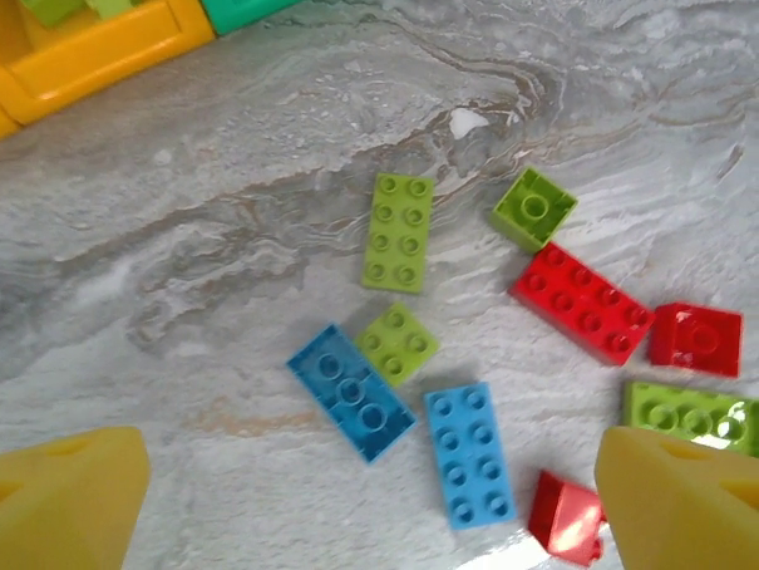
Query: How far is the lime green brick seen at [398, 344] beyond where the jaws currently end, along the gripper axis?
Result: Roughly 135 mm
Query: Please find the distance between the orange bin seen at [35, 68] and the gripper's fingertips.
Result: Roughly 279 mm
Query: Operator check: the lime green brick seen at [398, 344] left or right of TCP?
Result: Right
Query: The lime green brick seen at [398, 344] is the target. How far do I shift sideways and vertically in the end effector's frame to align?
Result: 14 mm to the right and 66 mm down
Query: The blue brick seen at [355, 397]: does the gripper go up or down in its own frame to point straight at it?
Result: Down
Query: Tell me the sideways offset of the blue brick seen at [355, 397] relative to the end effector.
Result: 7 mm to the left
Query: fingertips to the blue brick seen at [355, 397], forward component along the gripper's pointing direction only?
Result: Roughly 121 mm
